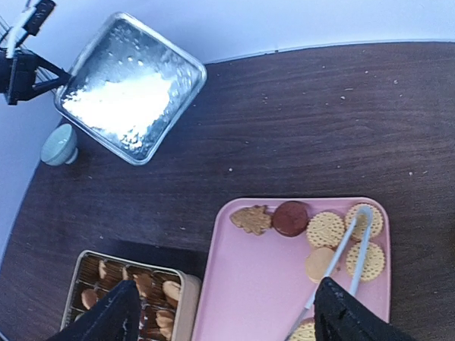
Would telling the robot to swing its gripper leftward in the camera frame send it away from it or toward it, with respect to the lid at (x=134, y=82)?
Toward it.
Does nudging the lid at (x=134, y=82) on its left side, as the camera sees it, move it closer or farther, relative to the round tan cookie at (x=325, y=231)?
Closer.
Taking rightward in the camera view as positive, is the sideways position of the round tan cookie at (x=325, y=231) minus that of the gripper negative or positive?
Positive.
If you rotated this photo by 180 degrees, would the round tan cookie at (x=325, y=231) be the higher of the two, compared with the lid at (x=134, y=82)?
Yes.
